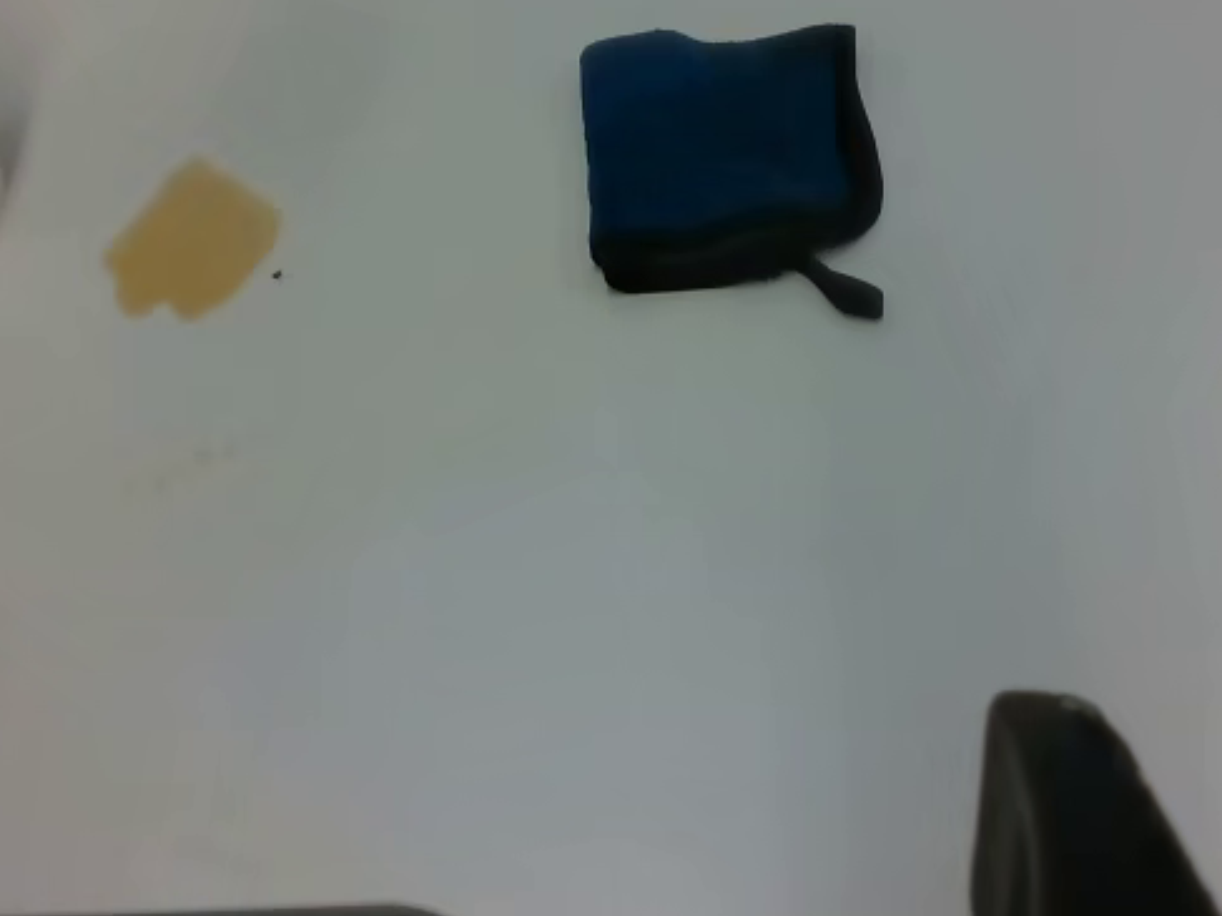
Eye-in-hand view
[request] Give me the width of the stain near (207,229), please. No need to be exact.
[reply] 7 cm
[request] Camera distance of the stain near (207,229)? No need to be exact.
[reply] 61 cm
